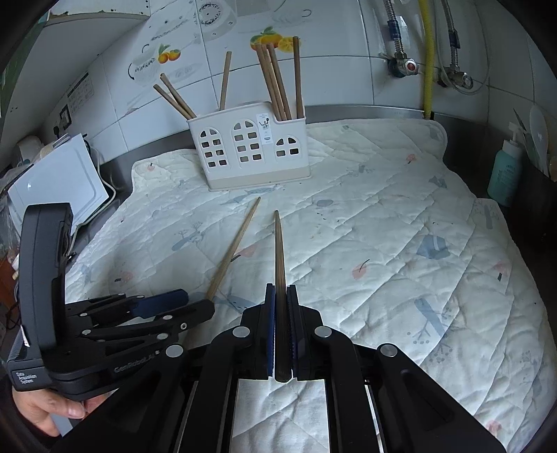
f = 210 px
- point column 409, row 336 z-depth: 131 millimetres
- how much farther point column 398, row 243 is than point column 331, row 302: 34 millimetres
- point column 425, row 158 distance to camera: 348 millimetres
- camera proximity point column 153, row 347 vs point column 206, row 350: Point column 206, row 350
